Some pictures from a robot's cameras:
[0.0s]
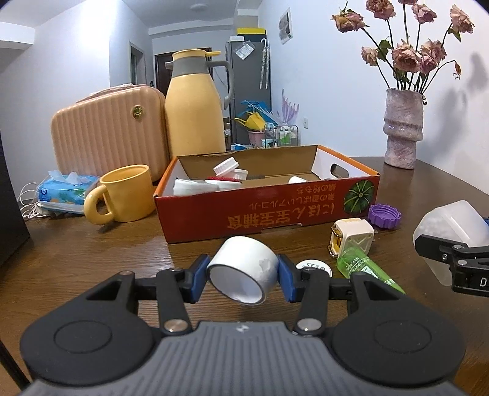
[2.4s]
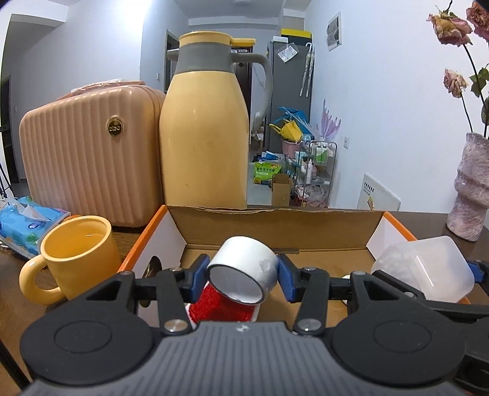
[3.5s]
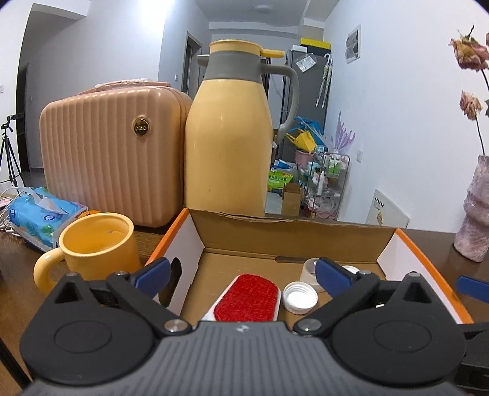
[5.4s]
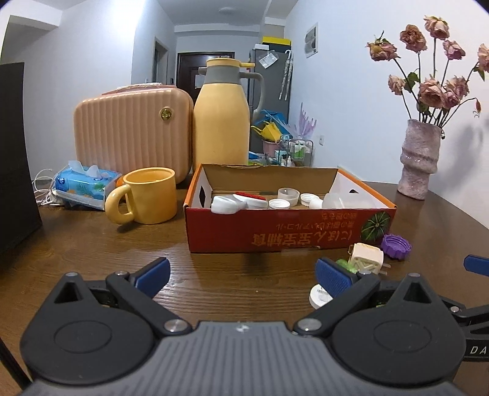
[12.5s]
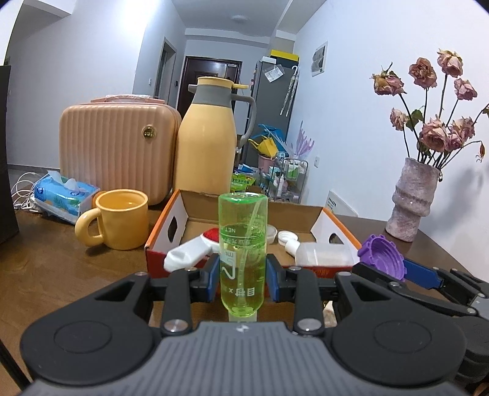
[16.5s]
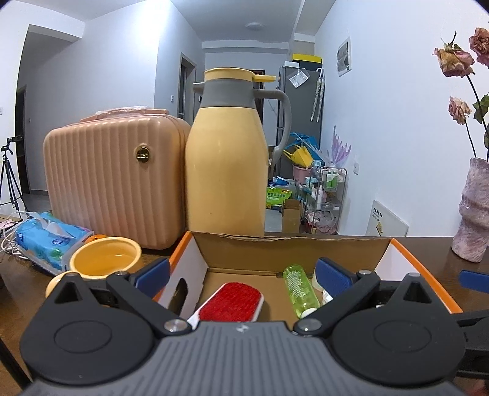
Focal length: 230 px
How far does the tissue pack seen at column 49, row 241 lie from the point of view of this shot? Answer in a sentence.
I'd say 26.1 cm.
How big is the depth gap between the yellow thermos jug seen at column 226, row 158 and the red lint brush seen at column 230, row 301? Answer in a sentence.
The gap is 10.2 cm.
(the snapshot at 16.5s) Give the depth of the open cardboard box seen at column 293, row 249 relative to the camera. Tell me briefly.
32.8 cm or so.
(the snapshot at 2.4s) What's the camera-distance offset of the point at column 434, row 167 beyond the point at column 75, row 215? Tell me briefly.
Approximately 38.8 cm.
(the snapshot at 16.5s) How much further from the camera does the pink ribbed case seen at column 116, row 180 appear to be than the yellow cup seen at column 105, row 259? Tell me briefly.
6.2 cm more distance.
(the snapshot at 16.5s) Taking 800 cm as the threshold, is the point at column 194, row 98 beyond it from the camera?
No.
